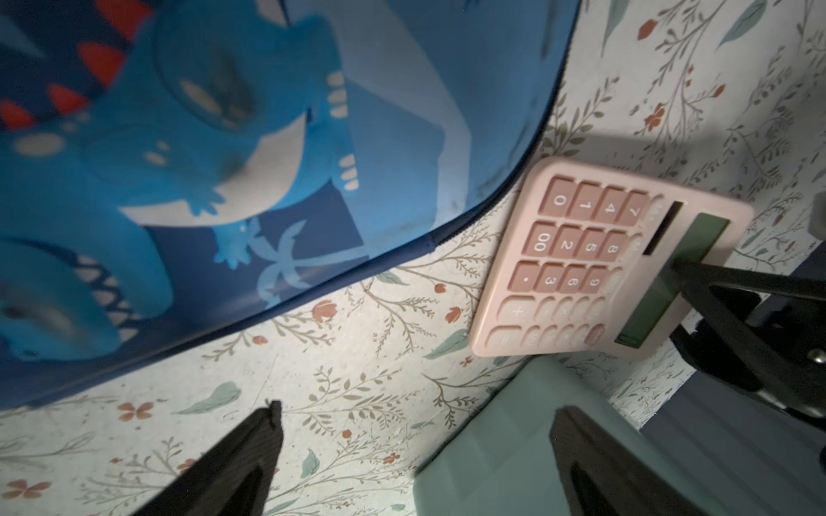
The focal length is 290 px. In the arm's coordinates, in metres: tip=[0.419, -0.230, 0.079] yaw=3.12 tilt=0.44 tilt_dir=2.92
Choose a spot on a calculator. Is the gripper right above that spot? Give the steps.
Calculator: pixel (603, 264)
Where the gripper would land: (359, 302)
Gap right in the image: about 0.134 m
Gap up in the image: about 0.003 m
Image right, in the arm's axes = (cos(yaw), sin(yaw)) = (cos(3.12), sin(3.12)) = (-1.000, 0.022)
Image up, in the arm's axes = (-sin(yaw), cos(yaw)) = (-0.022, -1.000)
Move = gap right * image right + gap up * image up = 0.134 * (-1.000, 0.022) + 0.003 * (-0.022, -1.000) = (-0.134, 0.000) m
Target = tip + move = (0.419, -0.230) + (-0.134, 0.000) = (0.285, -0.230) m
Distance to move = sqrt((-0.134)^2 + 0.000^2) = 0.134 m
Lined up (within 0.02 m)? 0.134 >= 0.02, so no
